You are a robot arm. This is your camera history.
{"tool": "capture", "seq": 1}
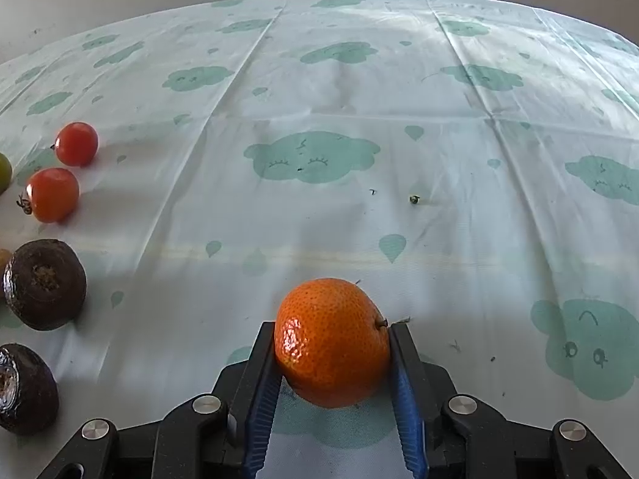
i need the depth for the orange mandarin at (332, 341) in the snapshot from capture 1 9.6 centimeters
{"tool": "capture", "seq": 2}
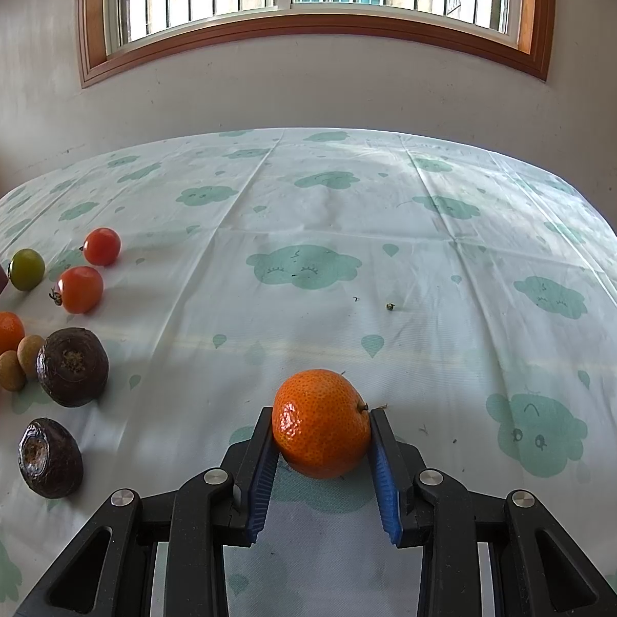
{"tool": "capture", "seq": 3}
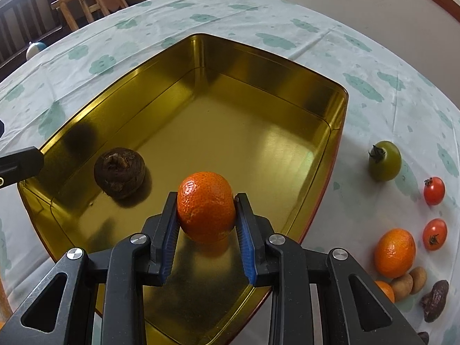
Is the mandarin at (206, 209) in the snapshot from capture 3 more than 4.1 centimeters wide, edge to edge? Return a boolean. false
